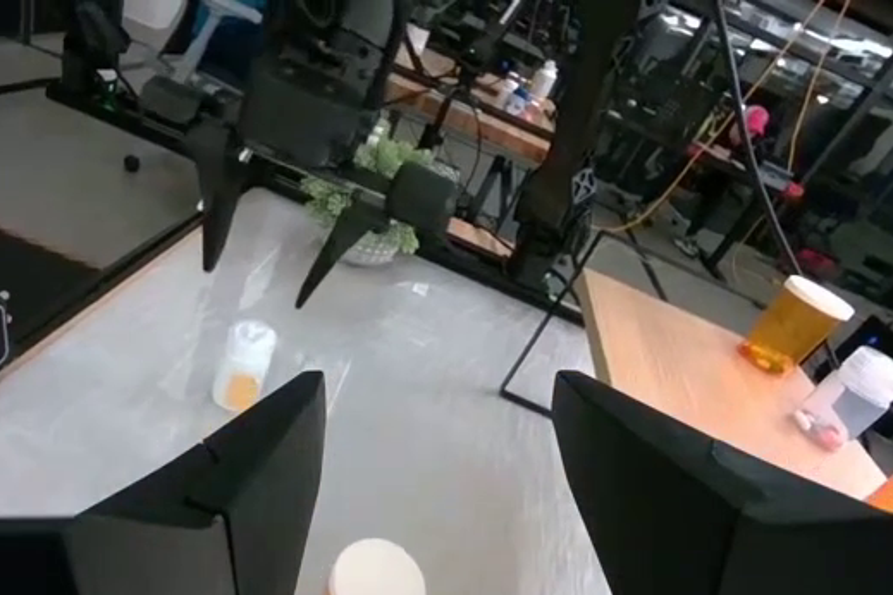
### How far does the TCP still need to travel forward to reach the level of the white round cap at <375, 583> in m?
roughly 0.096 metres

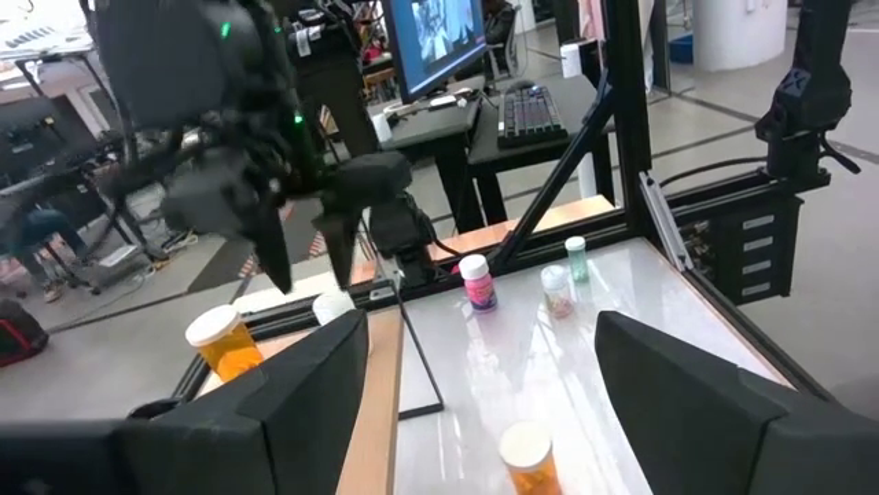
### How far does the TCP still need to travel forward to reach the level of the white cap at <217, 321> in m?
roughly 0.242 metres

